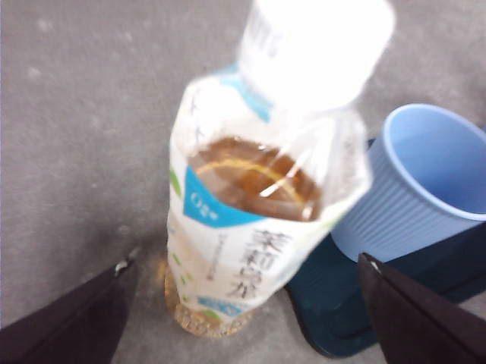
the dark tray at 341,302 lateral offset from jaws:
6.7 cm right
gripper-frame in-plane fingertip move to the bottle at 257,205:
0.1 cm right, 3.4 cm up
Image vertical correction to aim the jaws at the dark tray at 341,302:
down
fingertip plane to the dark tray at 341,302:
10.3 cm
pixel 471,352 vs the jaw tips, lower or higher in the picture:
lower
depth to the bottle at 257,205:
8.8 cm
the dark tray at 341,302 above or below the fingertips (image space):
below
